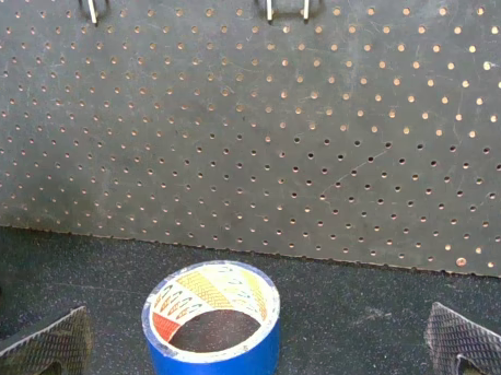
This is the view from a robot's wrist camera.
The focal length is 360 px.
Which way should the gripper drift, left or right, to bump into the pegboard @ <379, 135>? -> right
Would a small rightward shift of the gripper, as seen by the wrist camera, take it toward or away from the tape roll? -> away from
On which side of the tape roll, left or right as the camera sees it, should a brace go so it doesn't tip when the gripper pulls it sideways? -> right
